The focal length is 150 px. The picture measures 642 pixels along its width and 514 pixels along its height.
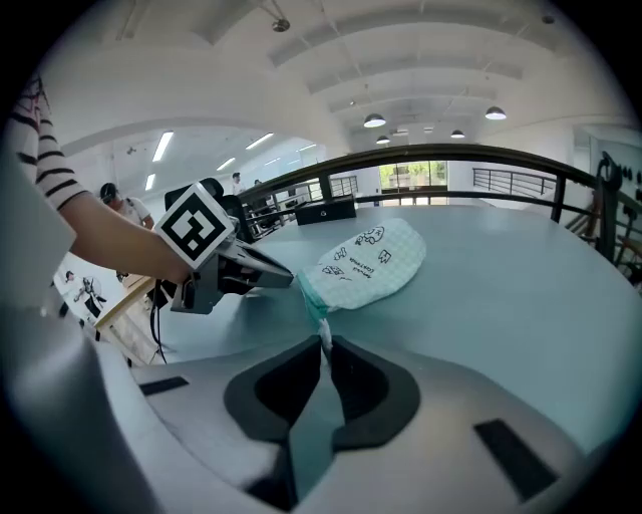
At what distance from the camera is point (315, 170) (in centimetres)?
76.5

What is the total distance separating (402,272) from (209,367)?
291 millimetres

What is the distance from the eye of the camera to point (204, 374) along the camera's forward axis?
0.426 feet

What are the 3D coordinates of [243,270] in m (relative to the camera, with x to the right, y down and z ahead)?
(-0.110, 0.015, 0.194)

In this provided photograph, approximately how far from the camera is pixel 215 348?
6.51 inches

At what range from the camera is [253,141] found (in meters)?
3.76

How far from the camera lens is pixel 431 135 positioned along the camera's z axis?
3.71 meters

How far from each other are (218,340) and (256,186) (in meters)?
1.10

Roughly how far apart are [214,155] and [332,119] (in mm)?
3761

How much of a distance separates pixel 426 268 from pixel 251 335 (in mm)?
285

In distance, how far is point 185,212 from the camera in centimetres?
12.0

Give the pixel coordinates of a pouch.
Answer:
(369, 267)

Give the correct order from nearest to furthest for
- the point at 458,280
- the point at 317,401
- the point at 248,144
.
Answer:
1. the point at 317,401
2. the point at 458,280
3. the point at 248,144

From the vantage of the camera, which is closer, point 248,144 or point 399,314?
point 399,314

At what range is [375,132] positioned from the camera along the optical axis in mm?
4262

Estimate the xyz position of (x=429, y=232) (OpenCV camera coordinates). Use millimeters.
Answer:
(270, -70, 335)

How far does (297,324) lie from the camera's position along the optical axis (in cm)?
18.3

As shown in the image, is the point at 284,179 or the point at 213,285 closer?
the point at 213,285
